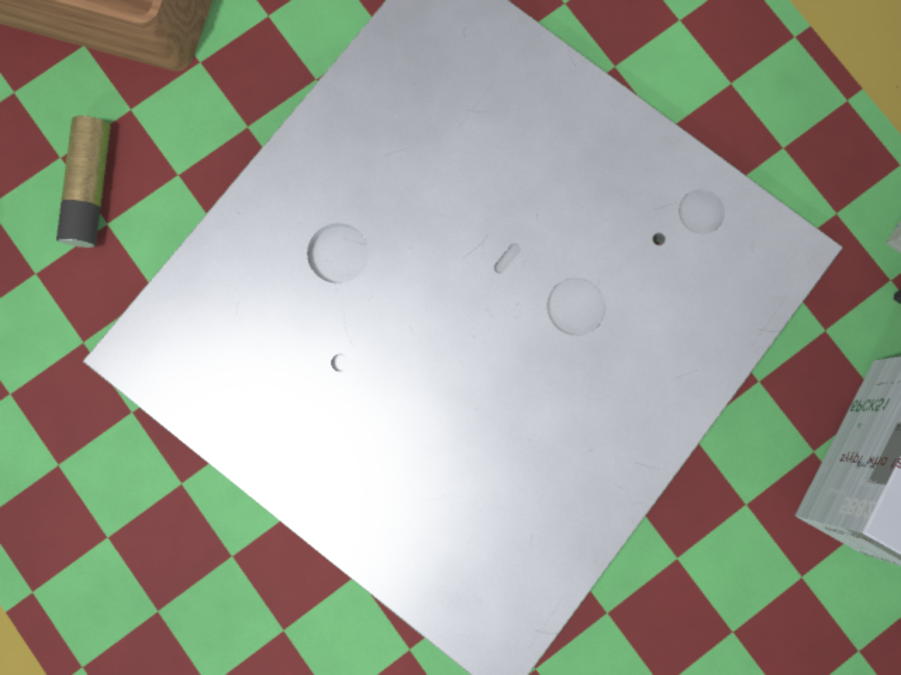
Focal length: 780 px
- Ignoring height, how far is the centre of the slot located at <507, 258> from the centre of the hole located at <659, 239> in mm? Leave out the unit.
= 61
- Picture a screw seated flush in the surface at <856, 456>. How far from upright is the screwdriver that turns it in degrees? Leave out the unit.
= 90
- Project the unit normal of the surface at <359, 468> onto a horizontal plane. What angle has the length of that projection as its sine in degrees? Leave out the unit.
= 0
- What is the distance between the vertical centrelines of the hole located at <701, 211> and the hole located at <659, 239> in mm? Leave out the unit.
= 21
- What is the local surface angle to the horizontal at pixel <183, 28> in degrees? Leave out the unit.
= 90
